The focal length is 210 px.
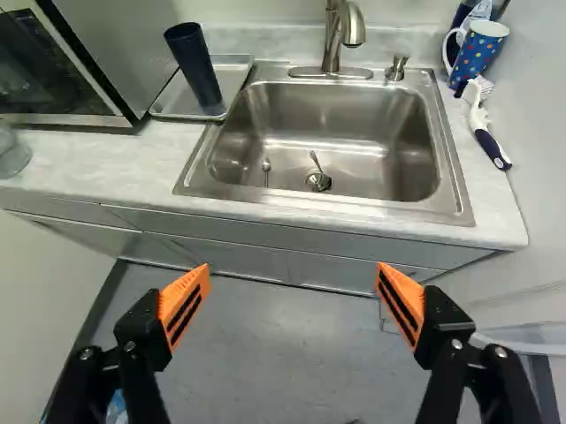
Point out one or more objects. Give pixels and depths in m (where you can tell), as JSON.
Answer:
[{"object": "spotted blue mug", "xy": [478, 54], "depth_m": 0.500}, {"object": "faucet", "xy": [340, 35]}, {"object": "dark blue cup", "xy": [196, 69], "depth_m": 0.529}, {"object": "brush", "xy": [483, 129], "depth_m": 0.490}, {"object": "steel sink", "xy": [355, 140], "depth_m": 0.776}, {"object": "flat metal tray", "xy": [164, 106], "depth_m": 0.626}]

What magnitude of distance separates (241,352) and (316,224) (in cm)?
97.2

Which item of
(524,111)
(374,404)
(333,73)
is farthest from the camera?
(374,404)

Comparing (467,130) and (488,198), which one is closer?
(488,198)

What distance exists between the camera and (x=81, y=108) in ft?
1.69

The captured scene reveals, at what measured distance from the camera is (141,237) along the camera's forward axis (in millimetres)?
703

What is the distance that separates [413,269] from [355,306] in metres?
0.64

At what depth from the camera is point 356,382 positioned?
100.9 centimetres

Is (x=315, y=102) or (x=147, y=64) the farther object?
(x=315, y=102)

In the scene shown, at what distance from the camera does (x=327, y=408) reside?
97.0 centimetres

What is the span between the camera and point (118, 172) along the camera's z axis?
0.52 meters

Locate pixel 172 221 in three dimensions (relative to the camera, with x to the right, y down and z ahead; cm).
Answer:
(-29.7, 0.0, 53.3)

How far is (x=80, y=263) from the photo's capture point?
1080 millimetres

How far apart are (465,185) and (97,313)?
175.0cm

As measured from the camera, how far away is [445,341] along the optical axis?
10.7cm

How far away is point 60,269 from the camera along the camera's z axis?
99.7cm

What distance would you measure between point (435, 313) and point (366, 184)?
65.7 cm

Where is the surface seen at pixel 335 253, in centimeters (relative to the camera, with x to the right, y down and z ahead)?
(12.4, 9.1, 58.8)
